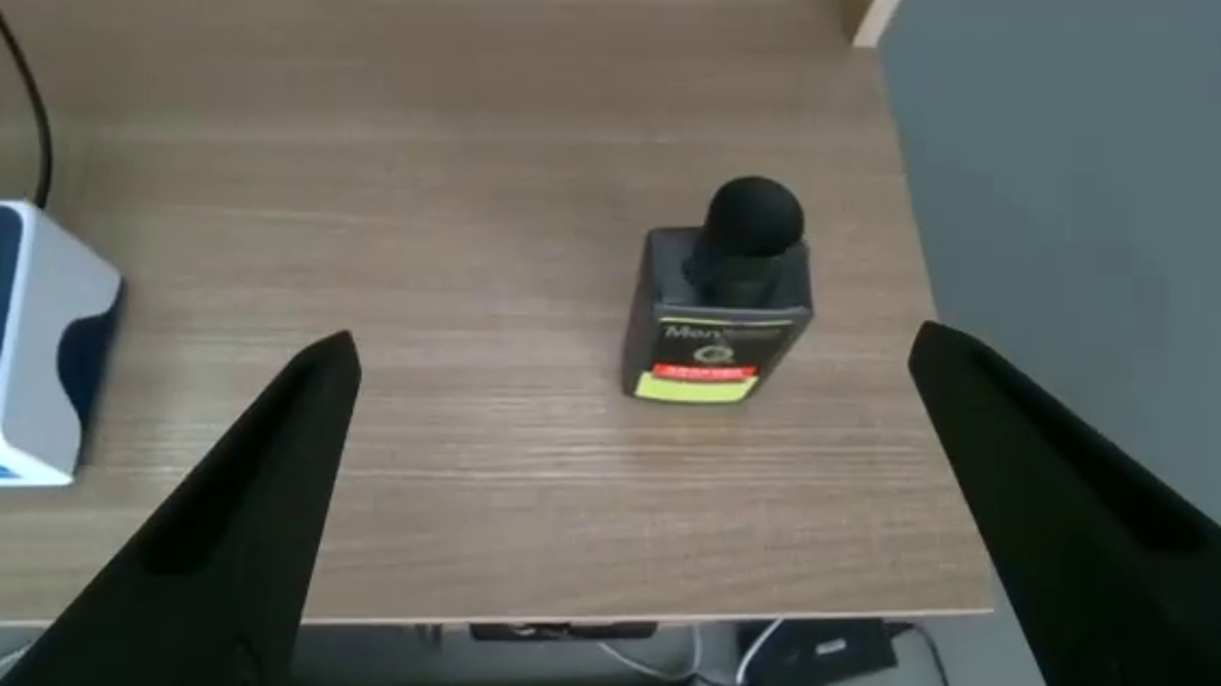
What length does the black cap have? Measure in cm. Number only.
4.4
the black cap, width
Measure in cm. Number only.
2.7
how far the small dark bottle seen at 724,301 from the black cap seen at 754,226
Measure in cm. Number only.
3.0
